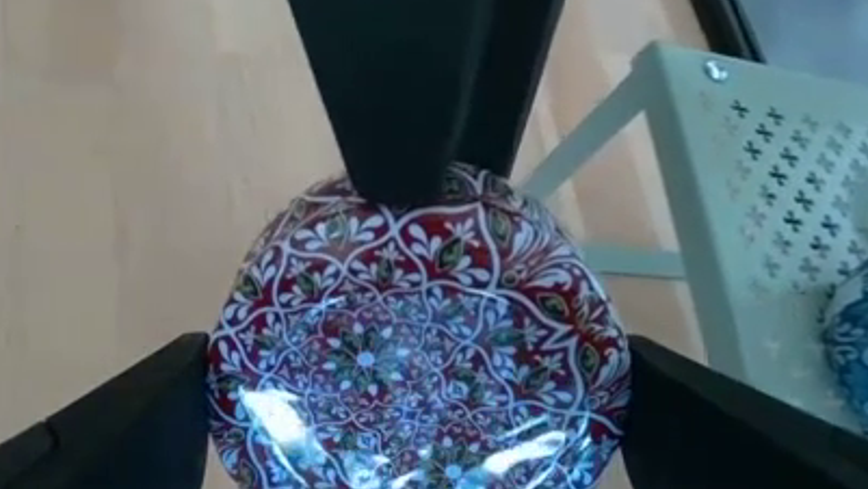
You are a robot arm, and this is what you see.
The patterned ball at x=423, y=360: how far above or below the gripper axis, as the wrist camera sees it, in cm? up 0.7 centimeters
